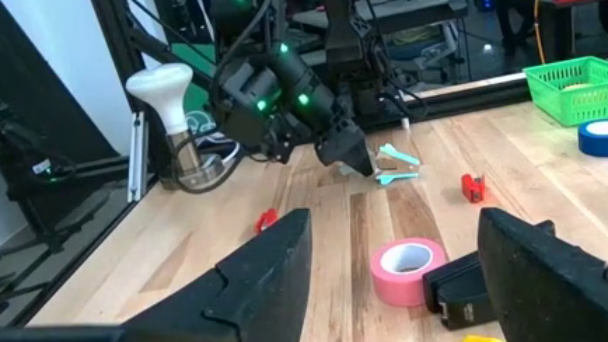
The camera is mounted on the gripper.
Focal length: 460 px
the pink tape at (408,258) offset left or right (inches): right 1.1
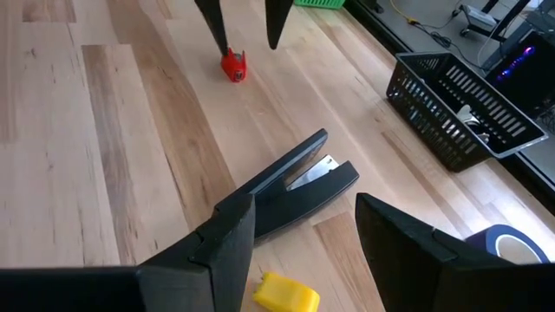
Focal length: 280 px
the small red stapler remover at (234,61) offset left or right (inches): left 2.5
